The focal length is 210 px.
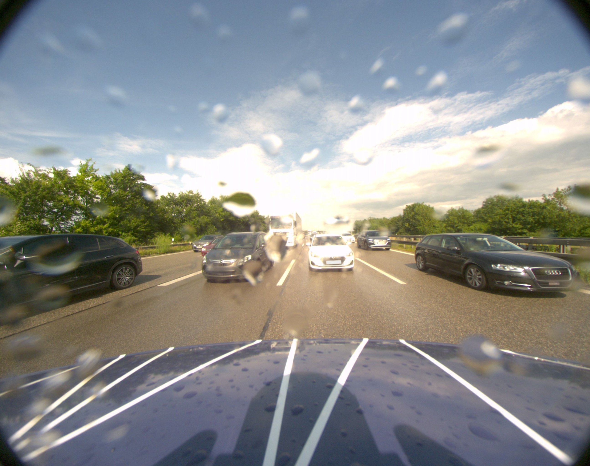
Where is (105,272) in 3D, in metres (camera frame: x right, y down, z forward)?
(-5.13, 1.01, 5.58)

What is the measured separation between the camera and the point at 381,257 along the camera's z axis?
12456 mm

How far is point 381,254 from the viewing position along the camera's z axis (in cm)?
1435

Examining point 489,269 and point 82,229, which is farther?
point 82,229

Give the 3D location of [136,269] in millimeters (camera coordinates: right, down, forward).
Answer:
(-5035, 1088, 6533)

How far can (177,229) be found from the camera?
1264 inches

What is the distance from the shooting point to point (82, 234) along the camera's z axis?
54.3 ft

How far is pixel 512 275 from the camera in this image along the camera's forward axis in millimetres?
4725

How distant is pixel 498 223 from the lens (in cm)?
3448

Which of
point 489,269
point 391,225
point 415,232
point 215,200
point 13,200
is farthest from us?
point 391,225

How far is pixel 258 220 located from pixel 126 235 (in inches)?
1714

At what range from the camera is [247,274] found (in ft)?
21.2

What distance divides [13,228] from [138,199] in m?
8.90

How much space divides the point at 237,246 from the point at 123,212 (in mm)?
21251

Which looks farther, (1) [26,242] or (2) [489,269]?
(1) [26,242]

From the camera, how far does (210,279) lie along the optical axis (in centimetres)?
616

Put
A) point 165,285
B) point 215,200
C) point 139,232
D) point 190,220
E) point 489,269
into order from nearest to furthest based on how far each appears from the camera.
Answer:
point 489,269 → point 165,285 → point 139,232 → point 190,220 → point 215,200

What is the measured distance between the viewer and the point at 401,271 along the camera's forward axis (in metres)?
8.23

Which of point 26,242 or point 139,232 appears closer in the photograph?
point 26,242

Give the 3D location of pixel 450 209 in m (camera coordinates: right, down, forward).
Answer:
(36.10, -6.07, 48.36)

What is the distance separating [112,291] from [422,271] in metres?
10.3

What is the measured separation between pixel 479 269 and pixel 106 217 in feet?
89.5

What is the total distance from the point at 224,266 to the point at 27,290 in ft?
12.3
